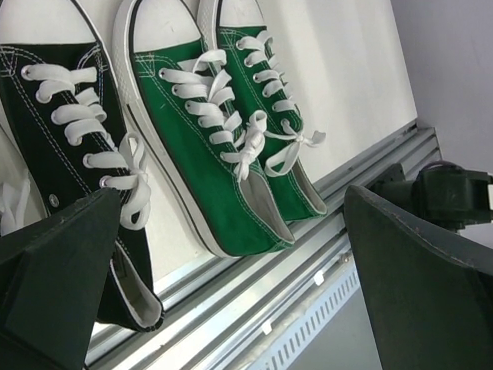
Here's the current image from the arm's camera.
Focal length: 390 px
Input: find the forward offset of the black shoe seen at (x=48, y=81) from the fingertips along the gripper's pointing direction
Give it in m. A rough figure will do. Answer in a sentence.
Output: Looking down the gripper's axis, the fingertips are behind the black shoe seen at (x=48, y=81) by 0.10 m.
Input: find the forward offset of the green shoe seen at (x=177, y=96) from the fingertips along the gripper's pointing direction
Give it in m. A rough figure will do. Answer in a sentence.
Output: Looking down the gripper's axis, the fingertips are behind the green shoe seen at (x=177, y=96) by 0.16 m.
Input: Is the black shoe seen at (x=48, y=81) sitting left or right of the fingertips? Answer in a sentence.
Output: To bring the tool in line with the black shoe seen at (x=48, y=81), nudge it left.
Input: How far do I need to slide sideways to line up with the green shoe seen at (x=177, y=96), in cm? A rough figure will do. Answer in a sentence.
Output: Measured left/right from the fingertips, the green shoe seen at (x=177, y=96) sits 4 cm to the left.
